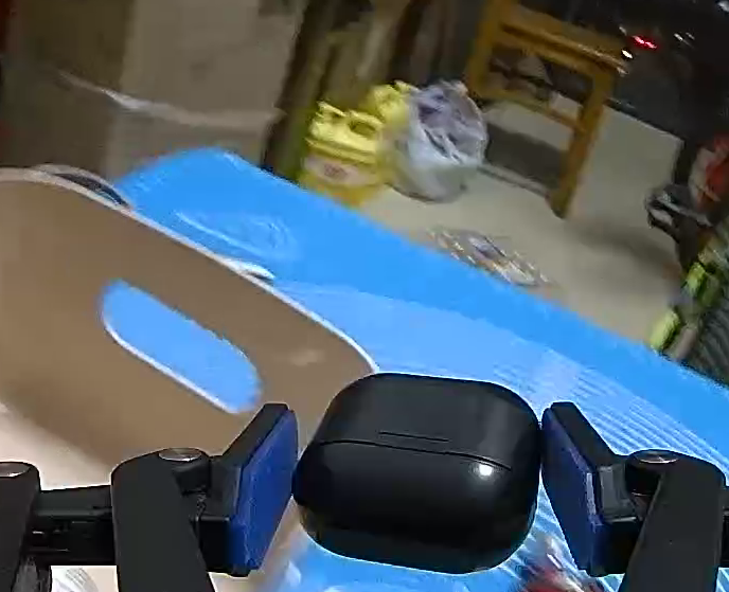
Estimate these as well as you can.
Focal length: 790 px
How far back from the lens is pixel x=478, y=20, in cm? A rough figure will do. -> around 201 centimetres
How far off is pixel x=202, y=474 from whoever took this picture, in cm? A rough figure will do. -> around 10 centimetres
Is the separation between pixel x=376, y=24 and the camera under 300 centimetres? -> yep
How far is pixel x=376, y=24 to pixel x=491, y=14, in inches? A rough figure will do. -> around 17 inches
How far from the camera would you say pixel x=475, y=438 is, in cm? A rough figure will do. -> around 13 centimetres
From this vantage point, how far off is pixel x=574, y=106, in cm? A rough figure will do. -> around 239 centimetres
